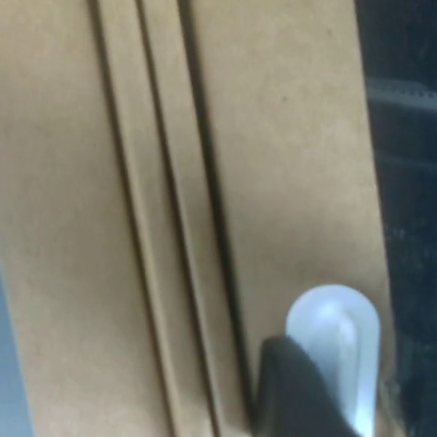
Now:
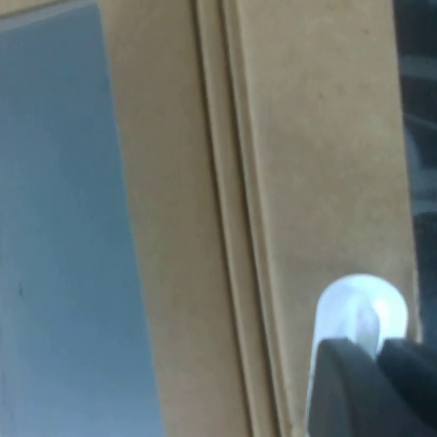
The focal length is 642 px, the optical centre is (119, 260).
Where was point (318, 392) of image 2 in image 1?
on the gripper
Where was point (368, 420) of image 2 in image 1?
on the gripper
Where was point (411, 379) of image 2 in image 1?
on the gripper
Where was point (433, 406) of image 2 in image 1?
on the gripper
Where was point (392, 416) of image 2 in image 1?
on the gripper
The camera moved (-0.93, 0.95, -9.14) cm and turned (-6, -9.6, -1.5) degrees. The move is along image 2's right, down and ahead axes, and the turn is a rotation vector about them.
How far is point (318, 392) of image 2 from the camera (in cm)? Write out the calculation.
In image 1: it moves with the camera, so can't triangulate
Depth by eye ≈ 11.5 cm
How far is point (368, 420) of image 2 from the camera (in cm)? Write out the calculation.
In image 1: it moves with the camera, so can't triangulate
Depth by eye ≈ 8.4 cm
